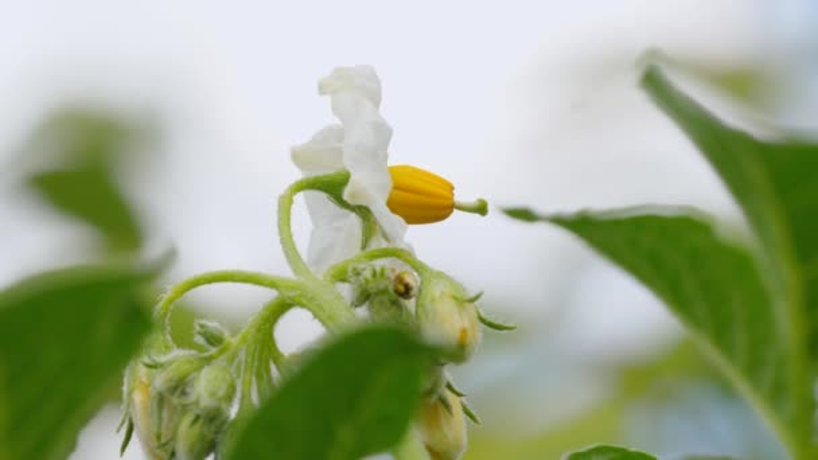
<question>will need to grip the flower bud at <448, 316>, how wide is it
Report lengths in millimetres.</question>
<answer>Close to 7 mm.</answer>
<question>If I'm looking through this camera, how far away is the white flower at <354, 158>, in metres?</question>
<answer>Depth: 0.232 m.</answer>
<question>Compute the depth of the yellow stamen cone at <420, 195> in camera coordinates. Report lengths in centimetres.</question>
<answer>I'd say 24.2 cm.</answer>
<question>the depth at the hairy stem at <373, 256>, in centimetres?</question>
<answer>The hairy stem at <373, 256> sits about 22.7 cm away.</answer>
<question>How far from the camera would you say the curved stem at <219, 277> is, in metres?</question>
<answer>Maybe 0.216 m.</answer>
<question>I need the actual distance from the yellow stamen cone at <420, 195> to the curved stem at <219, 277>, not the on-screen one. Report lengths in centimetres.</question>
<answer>Somewhere around 3.5 cm.</answer>
